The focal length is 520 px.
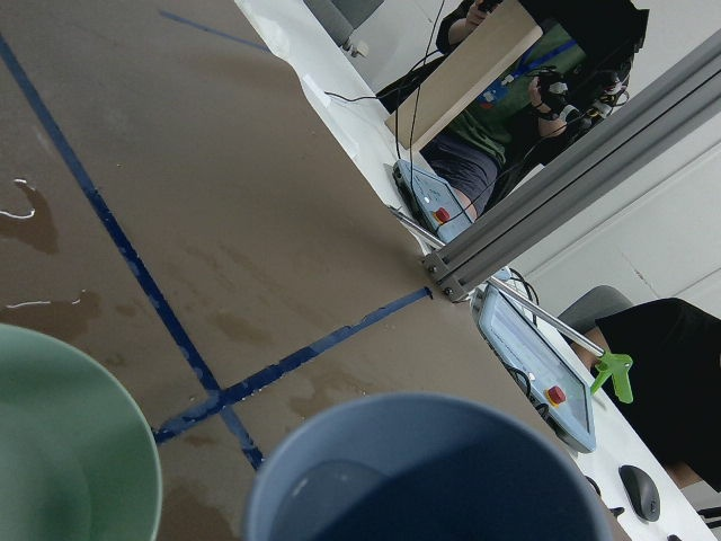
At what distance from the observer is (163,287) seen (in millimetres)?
323

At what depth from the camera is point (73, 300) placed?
0.273 m

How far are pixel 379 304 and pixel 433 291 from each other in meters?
0.126

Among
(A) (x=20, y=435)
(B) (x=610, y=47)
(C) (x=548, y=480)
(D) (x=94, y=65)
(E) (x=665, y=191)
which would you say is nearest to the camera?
(C) (x=548, y=480)

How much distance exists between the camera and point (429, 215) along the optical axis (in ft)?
3.280

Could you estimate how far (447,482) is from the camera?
0.157 meters

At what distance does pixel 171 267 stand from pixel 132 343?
0.068 metres

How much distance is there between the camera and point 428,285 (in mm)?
609

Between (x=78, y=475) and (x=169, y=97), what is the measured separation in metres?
0.345

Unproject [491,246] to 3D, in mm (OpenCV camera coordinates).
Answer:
(147, -25, 589)

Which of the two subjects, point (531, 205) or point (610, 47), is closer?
point (531, 205)

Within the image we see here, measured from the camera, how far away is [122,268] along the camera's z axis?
30.9 centimetres

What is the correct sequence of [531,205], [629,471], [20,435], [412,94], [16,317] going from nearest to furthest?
[20,435]
[16,317]
[531,205]
[629,471]
[412,94]

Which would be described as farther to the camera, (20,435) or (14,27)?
(14,27)

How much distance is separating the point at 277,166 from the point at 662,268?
221.3cm

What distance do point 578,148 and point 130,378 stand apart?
0.466m

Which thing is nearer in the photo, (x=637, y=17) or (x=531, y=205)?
(x=531, y=205)

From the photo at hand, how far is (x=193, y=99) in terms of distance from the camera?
19.10 inches

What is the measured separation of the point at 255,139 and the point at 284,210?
0.095 meters

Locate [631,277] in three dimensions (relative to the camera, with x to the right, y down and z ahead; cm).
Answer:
(119.3, 4.0, 230.5)

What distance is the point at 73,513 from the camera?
0.673 feet

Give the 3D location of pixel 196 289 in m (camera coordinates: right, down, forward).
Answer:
(-0.108, 0.013, 0.342)

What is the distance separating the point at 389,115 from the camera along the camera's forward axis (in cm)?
137.3
